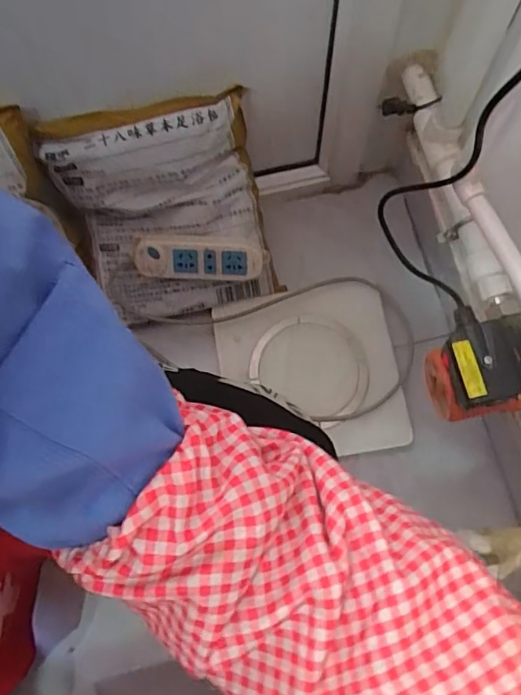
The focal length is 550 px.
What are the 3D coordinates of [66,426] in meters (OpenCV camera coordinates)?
(-0.070, 0.028, 0.198)

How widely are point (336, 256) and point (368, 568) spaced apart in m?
0.720

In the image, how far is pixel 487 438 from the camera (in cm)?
80.8

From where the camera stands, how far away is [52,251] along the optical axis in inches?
8.53

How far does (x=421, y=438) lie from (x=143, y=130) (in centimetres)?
58.6

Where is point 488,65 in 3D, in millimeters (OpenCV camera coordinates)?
(236, -292, 570)

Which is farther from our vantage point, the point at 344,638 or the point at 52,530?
the point at 344,638

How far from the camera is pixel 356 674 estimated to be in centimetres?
24.4

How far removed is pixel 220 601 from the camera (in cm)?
23.0

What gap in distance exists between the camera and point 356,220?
915 millimetres

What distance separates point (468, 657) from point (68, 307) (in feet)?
0.740

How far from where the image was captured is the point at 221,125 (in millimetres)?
704

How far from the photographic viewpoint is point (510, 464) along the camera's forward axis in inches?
31.19

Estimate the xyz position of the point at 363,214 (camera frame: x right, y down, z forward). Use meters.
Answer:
(0.170, -0.220, 0.909)

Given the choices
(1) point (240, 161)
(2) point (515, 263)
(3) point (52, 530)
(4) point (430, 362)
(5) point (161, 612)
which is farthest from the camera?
(1) point (240, 161)

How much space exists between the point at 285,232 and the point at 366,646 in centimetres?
74.2

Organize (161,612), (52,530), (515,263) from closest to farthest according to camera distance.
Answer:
1. (52,530)
2. (161,612)
3. (515,263)

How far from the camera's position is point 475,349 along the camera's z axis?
54.3cm

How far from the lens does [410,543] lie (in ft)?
0.880

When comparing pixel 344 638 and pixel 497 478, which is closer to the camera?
pixel 344 638

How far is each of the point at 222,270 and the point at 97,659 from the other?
1.814ft

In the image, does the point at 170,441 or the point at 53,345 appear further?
the point at 170,441

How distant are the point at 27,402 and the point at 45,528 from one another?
59 mm
